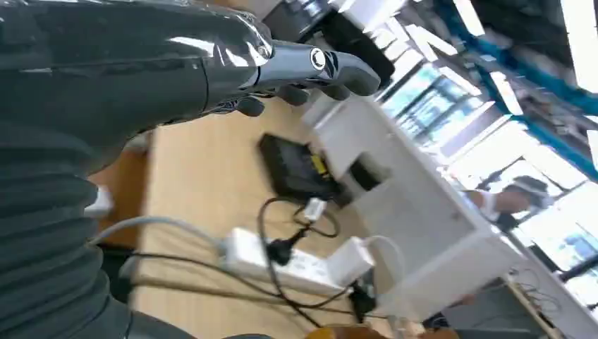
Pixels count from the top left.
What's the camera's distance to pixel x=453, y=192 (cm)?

It's roughly 51.2 centimetres from the lens.

